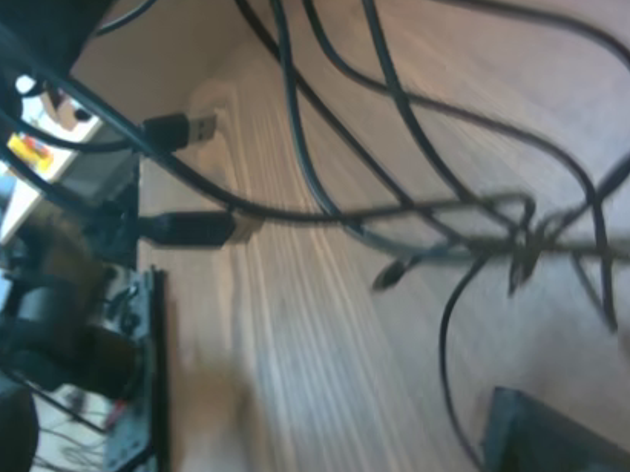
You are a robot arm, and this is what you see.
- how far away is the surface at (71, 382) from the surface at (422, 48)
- 44.4 cm
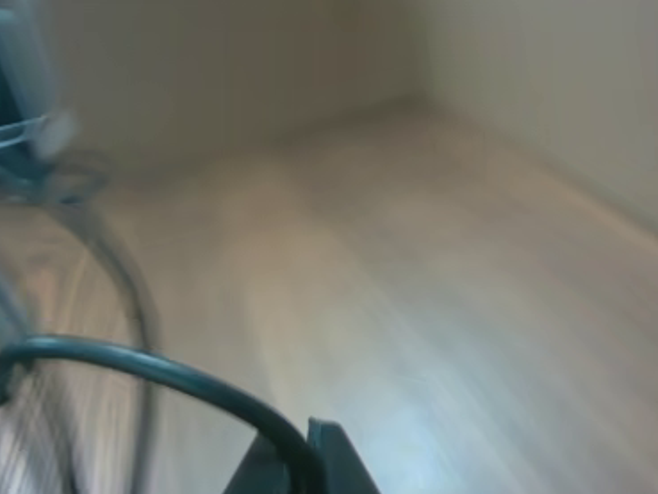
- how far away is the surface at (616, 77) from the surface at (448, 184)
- 21.5 cm
